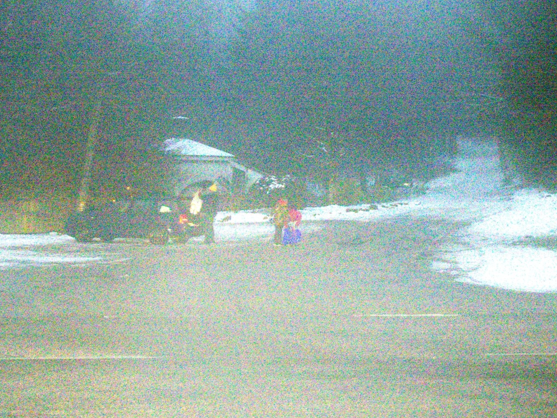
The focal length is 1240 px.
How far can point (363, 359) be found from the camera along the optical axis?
1091 centimetres

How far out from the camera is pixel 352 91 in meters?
69.2

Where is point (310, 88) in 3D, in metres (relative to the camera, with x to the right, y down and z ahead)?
(1.73, -6.35, 65.54)

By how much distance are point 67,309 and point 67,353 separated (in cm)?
428

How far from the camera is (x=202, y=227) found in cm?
3656

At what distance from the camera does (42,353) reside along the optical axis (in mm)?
11358

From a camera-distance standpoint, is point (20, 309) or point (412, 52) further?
point (412, 52)

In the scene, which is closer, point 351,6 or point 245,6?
point 245,6

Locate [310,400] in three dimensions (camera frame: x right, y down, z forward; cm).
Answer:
(23, 139, 899)

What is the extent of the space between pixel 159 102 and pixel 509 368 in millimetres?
30908

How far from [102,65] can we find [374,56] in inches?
1045

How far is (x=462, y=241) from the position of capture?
38.4m

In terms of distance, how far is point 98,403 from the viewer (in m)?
8.82

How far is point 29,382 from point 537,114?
30.1 metres

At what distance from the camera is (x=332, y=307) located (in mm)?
16320

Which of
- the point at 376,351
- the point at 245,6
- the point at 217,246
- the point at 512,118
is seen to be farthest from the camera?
the point at 245,6

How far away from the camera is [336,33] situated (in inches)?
2631

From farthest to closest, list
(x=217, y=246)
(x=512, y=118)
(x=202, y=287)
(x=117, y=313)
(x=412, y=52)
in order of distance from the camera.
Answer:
(x=412, y=52)
(x=512, y=118)
(x=217, y=246)
(x=202, y=287)
(x=117, y=313)

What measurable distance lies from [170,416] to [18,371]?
2296 mm

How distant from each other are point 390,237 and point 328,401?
3170 centimetres

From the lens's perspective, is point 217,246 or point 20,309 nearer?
point 20,309

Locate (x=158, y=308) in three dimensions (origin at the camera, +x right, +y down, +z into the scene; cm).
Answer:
(-155, 128, 1590)

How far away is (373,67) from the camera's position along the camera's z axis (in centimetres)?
6629
